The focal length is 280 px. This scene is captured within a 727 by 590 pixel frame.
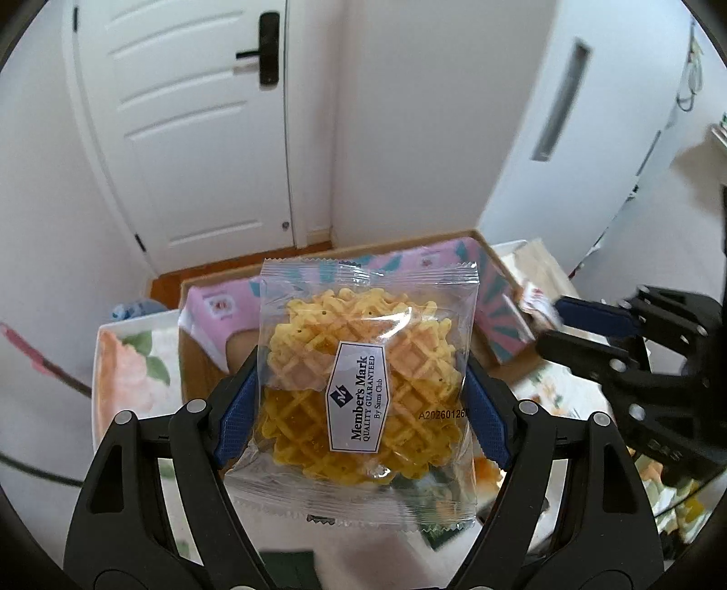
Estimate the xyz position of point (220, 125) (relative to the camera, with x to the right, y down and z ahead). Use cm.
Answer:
(-50.5, -53.2, 78.1)

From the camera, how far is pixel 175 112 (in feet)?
2.184

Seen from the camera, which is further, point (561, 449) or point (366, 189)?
point (366, 189)

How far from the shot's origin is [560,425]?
0.199ft

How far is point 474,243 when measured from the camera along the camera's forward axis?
0.991ft

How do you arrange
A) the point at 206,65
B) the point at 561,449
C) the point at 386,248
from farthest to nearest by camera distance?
the point at 206,65, the point at 386,248, the point at 561,449

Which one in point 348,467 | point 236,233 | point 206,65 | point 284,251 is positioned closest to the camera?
point 348,467

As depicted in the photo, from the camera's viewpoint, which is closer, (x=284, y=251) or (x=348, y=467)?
(x=348, y=467)

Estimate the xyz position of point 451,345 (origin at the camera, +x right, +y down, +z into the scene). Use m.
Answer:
(0.036, 0.028, 0.109)

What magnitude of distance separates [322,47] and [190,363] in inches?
38.26

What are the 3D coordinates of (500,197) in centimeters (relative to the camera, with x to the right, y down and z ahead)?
(19.6, -11.4, 35.5)

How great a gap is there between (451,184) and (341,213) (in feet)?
2.464

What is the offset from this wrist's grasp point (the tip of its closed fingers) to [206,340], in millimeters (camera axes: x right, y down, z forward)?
(-145, 24, 93)

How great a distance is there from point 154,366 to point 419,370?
0.322 m

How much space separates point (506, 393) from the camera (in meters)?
0.078

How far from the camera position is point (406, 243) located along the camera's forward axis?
0.275 metres

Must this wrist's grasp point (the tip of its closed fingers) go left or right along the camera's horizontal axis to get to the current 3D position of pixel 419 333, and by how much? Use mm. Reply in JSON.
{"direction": "right", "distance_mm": 22}

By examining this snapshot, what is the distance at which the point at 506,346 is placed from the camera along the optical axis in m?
0.277

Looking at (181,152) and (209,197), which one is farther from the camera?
(209,197)

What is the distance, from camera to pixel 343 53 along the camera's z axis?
70.8 centimetres

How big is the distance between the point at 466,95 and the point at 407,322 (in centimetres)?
37.9

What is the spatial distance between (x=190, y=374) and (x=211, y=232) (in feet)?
3.742

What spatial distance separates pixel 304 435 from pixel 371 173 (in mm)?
746

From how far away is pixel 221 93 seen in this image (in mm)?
691

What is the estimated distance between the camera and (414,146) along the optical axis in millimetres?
504

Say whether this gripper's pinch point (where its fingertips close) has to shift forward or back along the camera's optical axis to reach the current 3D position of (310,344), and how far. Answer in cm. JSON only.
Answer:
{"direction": "back", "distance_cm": 2.7}

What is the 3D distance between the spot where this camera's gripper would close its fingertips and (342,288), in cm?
3.1
